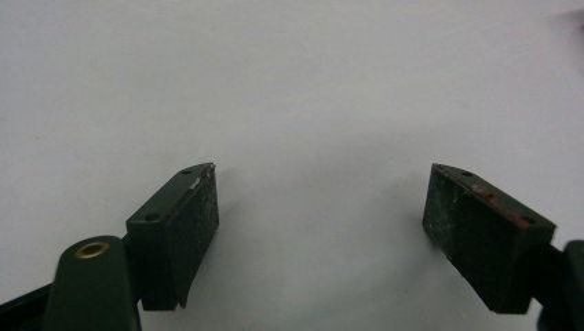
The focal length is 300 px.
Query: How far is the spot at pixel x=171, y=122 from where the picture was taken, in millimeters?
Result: Approximately 135 mm
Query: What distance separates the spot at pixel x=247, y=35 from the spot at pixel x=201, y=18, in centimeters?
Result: Approximately 3.1 cm
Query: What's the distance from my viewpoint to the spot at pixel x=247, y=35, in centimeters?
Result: Approximately 16.0 cm
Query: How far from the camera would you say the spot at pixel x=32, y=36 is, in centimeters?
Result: Approximately 16.4 cm
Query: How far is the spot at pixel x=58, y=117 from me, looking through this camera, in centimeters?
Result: Approximately 13.8 cm
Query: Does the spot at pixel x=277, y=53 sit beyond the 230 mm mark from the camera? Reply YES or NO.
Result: NO
